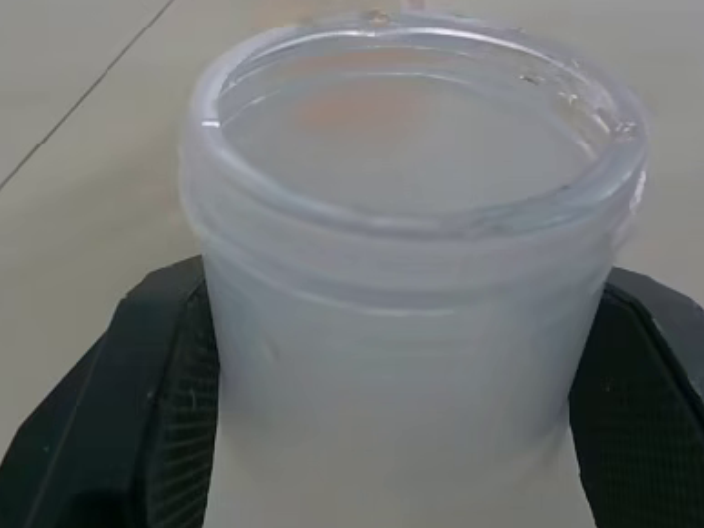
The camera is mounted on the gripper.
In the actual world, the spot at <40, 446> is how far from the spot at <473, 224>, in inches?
1.7

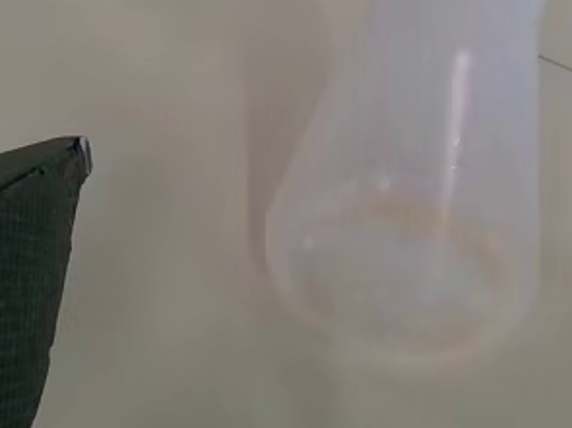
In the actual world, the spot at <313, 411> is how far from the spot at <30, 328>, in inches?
4.6

